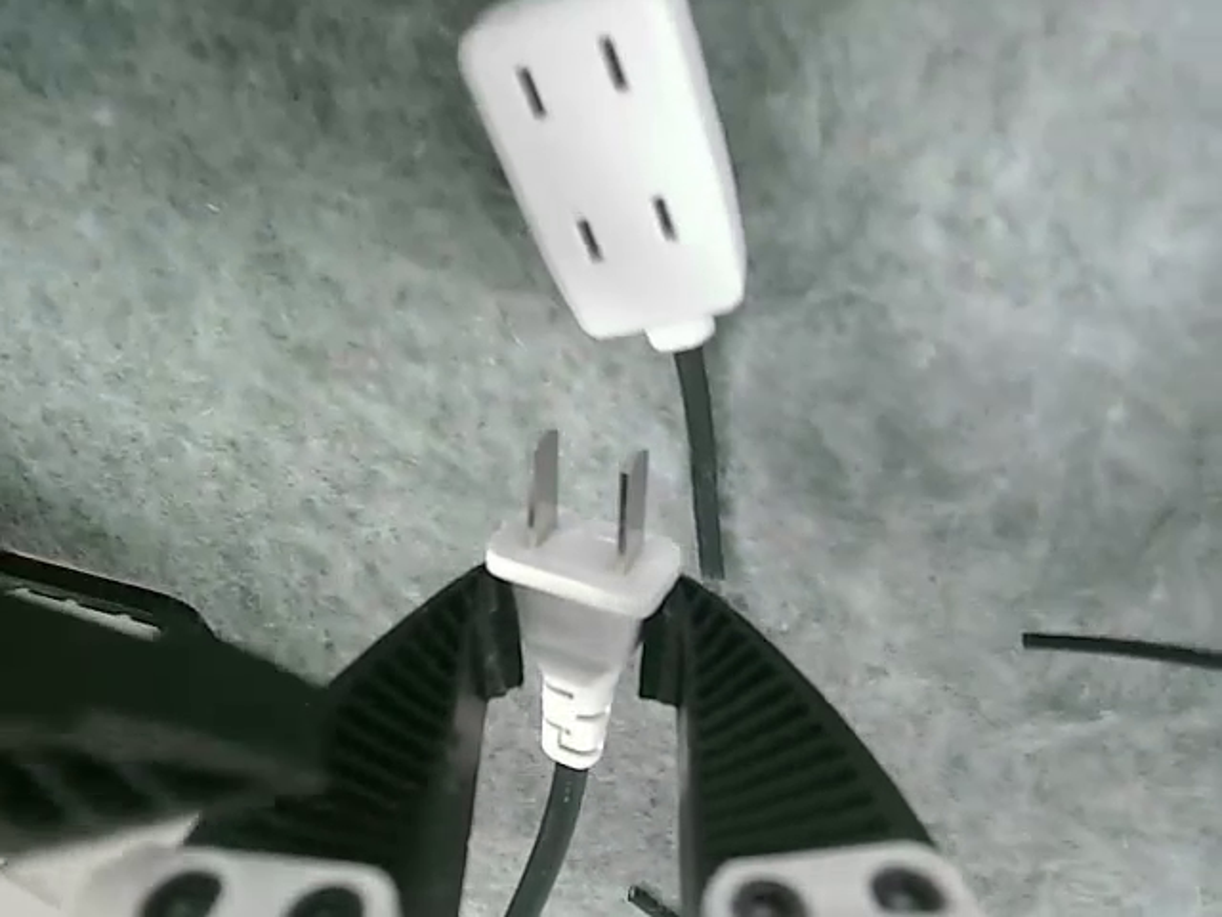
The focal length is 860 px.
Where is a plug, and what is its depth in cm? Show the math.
Pixel: (583, 562)
Edges: (486, 558), (640, 625)
Span in pixels = √((640 - 486)² + (625 - 558)²) = 168 px
Actual span ≈ 2.2 cm
Depth = focal length · actual span / span in pixels = 860 · 2.2 / 168 = 11.3 cm
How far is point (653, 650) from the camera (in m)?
0.11
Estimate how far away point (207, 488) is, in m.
0.20
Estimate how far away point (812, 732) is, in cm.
9.0
